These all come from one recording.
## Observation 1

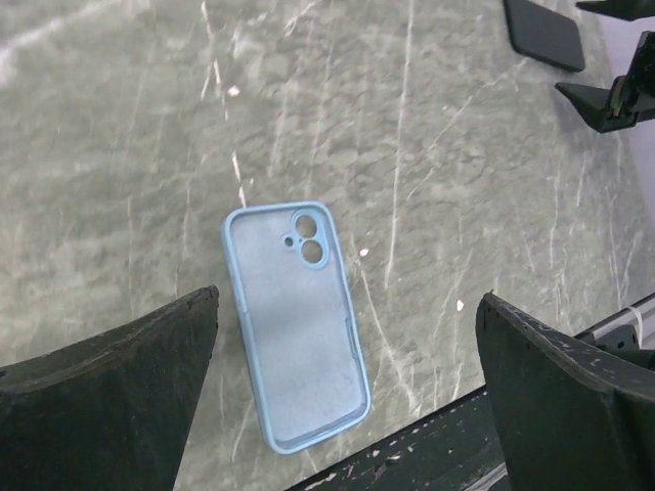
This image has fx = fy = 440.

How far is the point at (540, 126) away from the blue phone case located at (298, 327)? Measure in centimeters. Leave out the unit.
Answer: 37.9
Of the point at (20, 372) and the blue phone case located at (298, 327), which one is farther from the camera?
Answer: blue phone case located at (298, 327)
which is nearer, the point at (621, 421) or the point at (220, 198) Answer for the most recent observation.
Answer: point at (621, 421)
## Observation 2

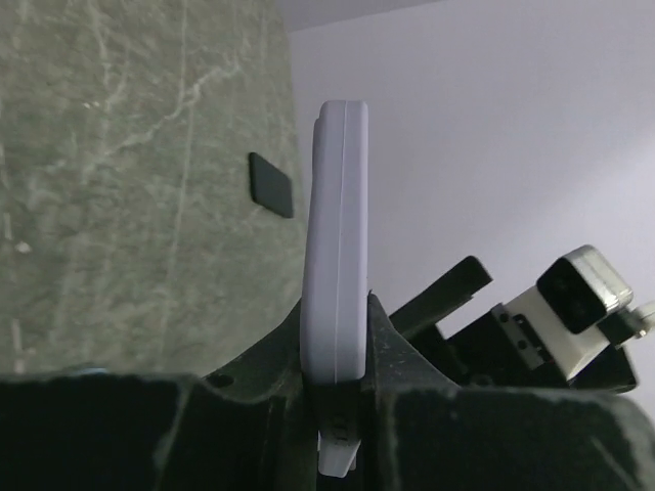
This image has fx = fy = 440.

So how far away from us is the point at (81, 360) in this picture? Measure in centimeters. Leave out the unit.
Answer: 30.4
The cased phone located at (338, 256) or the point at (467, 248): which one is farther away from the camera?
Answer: point at (467, 248)
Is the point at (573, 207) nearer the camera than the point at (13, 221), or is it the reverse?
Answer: point at (13, 221)
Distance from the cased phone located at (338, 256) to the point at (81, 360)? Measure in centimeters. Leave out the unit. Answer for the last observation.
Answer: 28.0
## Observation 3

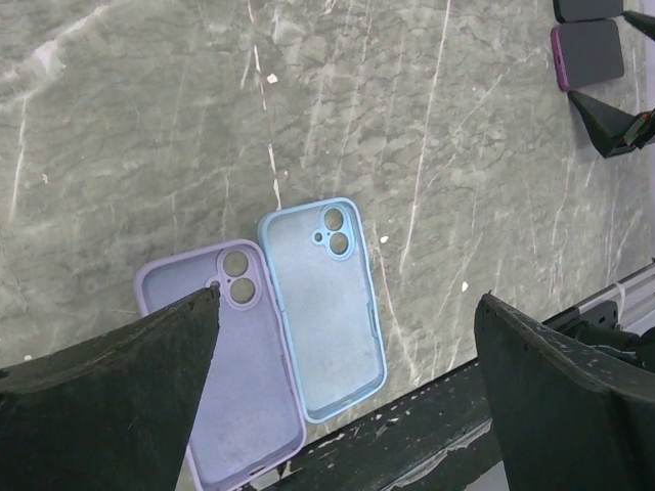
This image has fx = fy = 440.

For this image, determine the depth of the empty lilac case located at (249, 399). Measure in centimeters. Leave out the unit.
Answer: 29.2
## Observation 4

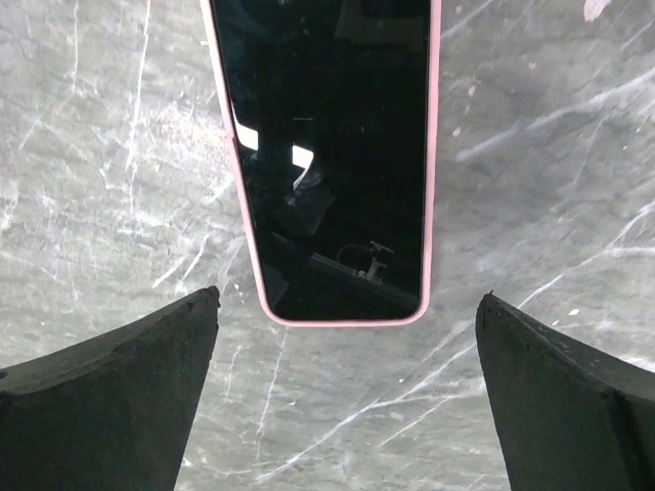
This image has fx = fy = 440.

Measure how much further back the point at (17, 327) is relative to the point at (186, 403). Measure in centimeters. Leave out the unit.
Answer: 10.8
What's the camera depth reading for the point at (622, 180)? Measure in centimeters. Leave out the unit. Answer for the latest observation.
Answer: 17.1
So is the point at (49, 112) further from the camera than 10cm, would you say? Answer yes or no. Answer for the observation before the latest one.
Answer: yes
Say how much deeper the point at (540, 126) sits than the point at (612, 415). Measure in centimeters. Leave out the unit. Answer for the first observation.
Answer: 42.2
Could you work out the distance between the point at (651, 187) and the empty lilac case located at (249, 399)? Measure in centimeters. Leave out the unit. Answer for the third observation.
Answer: 66.8
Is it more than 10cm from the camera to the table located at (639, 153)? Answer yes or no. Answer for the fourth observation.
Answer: yes
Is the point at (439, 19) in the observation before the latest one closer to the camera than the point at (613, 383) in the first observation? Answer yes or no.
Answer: no
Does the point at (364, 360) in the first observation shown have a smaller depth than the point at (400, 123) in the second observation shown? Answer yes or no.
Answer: yes
